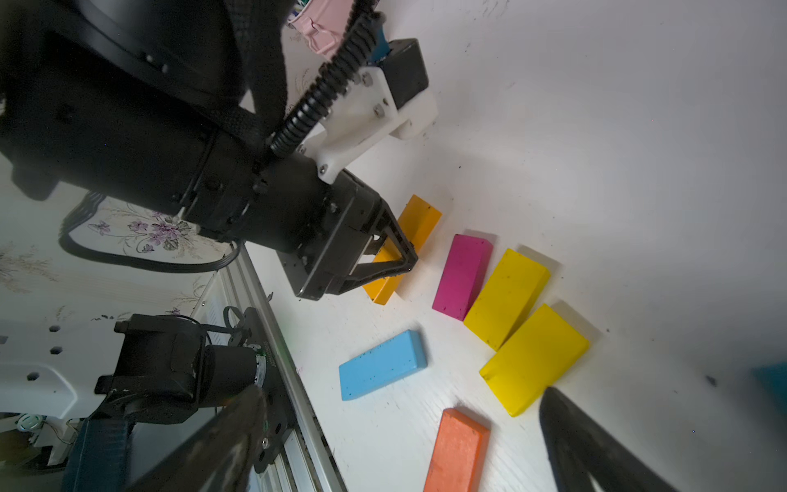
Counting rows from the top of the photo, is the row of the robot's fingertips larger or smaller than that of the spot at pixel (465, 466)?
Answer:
smaller
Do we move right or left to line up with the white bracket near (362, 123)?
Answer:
left
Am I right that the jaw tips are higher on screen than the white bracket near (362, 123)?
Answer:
no
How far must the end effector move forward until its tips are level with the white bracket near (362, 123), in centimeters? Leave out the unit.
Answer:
11.7
